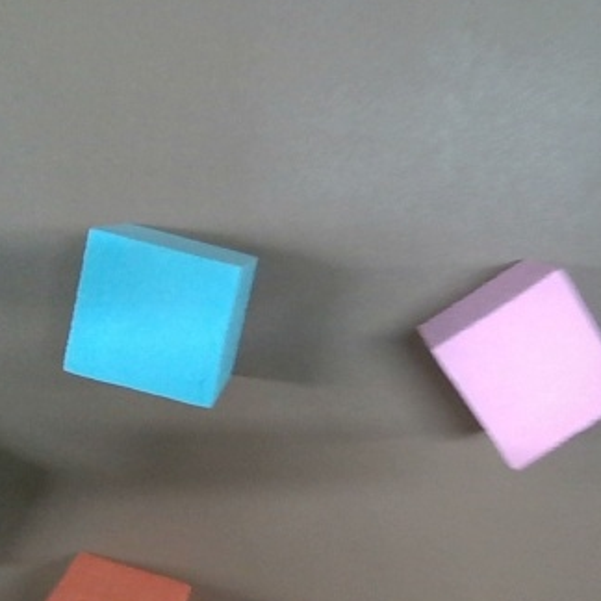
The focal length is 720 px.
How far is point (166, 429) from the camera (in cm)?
34.6
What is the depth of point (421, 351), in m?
0.340
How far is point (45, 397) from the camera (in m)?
0.343
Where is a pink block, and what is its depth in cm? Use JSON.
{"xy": [529, 364], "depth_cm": 28.2}
